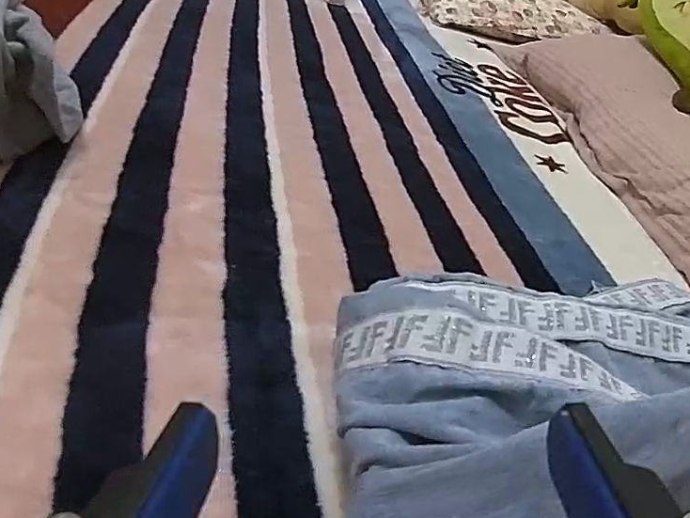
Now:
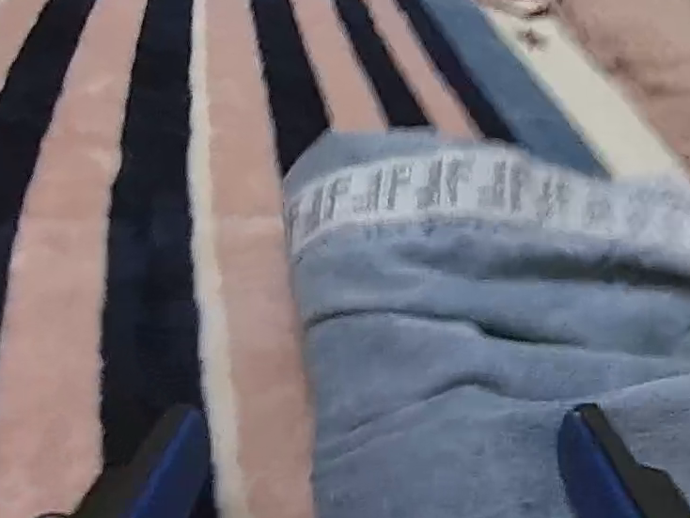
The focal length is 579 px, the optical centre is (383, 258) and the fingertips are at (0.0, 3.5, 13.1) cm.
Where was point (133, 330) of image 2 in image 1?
[252, 408]
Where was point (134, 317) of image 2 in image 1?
[252, 399]
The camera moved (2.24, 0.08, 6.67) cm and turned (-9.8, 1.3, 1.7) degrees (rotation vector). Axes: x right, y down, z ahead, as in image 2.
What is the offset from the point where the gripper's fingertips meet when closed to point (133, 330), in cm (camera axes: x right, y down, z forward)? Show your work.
Match in image 1: (252, 408)
Lens distortion: too large to triangulate
Estimated depth ~ 17.7 cm
Right of the camera ~ -8.3 cm
Down from the camera ~ 2.4 cm
From the fingertips = (right, down, depth) - fingertips = (-8.3, 2.4, 17.7) - (0.0, 3.5, 13.1) = (-8.3, -1.1, 4.6) cm
Between the fingers? no
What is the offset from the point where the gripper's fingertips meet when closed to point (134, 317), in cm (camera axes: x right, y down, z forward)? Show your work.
Match in image 1: (252, 399)
Lens distortion: too large to triangulate
Estimated depth ~ 18.0 cm
Right of the camera ~ -8.3 cm
Down from the camera ~ 2.0 cm
From the fingertips = (right, down, depth) - fingertips = (-8.3, 2.0, 18.0) - (0.0, 3.5, 13.1) = (-8.3, -1.5, 4.9) cm
Between the fingers? no
